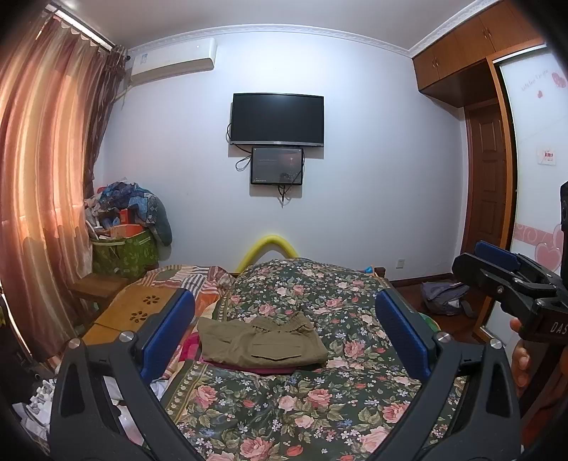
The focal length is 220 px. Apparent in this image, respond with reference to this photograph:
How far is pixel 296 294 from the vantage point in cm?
82.5

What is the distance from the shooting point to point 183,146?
156.7cm

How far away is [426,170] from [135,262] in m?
2.637

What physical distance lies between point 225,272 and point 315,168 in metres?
1.064

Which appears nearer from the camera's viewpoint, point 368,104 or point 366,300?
point 366,300

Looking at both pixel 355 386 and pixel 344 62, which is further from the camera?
pixel 344 62

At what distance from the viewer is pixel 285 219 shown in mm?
1755

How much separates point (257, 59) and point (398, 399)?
2.188m

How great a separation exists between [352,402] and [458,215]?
8.179ft

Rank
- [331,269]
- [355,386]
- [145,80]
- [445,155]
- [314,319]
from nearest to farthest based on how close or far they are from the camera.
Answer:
1. [355,386]
2. [314,319]
3. [331,269]
4. [145,80]
5. [445,155]

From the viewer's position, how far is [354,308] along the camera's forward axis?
65.1 cm

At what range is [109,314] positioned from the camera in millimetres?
595

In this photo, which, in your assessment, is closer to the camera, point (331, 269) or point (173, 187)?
point (331, 269)

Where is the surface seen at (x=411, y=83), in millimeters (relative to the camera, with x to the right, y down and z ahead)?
(1287, -1477, 1575)

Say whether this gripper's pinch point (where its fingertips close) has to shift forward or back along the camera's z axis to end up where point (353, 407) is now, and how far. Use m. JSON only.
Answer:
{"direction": "forward", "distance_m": 0.149}

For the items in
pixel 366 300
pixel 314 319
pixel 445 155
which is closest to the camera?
pixel 314 319

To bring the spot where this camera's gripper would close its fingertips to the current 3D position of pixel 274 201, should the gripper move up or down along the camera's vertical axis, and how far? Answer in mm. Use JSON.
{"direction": "up", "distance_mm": 248}

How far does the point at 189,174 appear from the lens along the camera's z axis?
1616 millimetres

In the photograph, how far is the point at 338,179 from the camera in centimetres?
172.3

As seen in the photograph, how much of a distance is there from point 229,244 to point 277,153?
32.15 inches

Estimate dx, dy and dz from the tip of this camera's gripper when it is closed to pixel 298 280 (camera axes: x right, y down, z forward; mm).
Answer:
(57, 183, 763)

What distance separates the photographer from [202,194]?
1.659m

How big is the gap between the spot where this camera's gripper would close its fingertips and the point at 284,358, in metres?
0.401

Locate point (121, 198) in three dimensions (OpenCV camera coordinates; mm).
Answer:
(-1259, -236, 1334)

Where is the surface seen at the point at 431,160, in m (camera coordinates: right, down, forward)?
(1.465, -0.679, 1.754)

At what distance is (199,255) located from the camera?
174.9 centimetres

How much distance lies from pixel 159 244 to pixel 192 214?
0.442m
